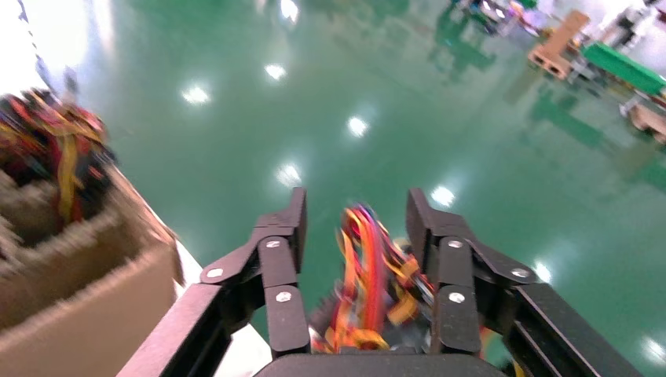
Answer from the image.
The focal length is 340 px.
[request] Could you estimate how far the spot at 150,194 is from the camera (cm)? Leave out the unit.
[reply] 141
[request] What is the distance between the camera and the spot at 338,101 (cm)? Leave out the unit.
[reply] 222
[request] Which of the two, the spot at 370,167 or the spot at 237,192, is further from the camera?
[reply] spot at 370,167
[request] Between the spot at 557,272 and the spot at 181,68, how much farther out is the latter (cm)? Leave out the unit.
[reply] 30
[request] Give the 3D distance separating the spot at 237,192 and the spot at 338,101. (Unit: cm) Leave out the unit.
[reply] 102
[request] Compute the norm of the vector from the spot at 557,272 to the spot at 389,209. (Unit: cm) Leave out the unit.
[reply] 91
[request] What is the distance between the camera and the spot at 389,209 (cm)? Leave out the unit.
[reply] 171
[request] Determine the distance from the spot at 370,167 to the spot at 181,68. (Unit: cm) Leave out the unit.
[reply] 126
